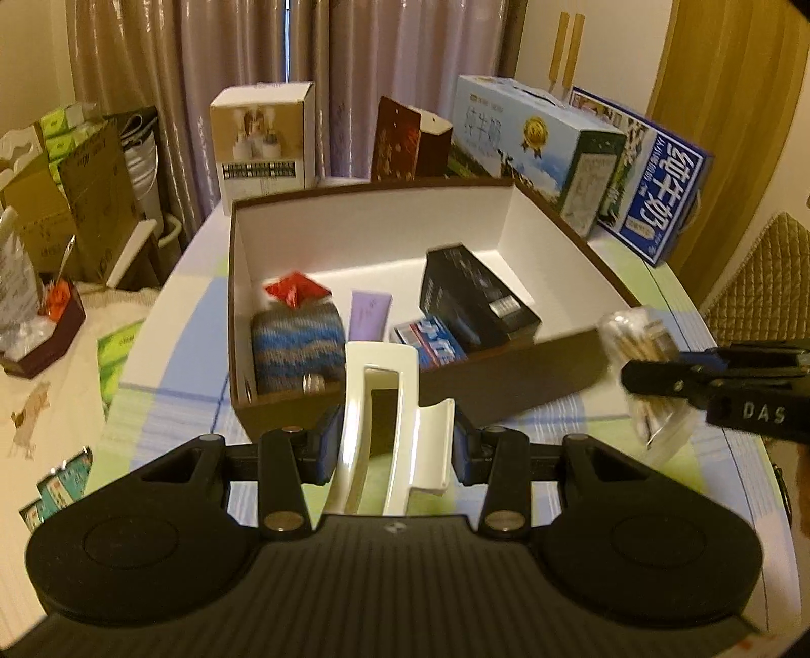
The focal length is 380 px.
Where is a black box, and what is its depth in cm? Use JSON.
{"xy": [475, 298], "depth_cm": 33.6}
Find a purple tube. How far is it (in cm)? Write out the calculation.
Pixel: (370, 316)
Edges: (350, 315), (387, 319)
Apparent span = √((387 - 350)² + (319 - 315)²) = 37 px
True span ≈ 3.9 cm
Distance = focal length × true span / apparent span = 380 × 3.9 / 37 = 40.1 cm
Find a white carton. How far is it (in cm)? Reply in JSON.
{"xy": [262, 140], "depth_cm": 45.2}
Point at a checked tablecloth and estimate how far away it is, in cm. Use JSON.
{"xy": [166, 405], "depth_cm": 31.7}
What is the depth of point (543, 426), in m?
0.343
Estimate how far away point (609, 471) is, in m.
0.079
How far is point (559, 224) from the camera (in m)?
0.386
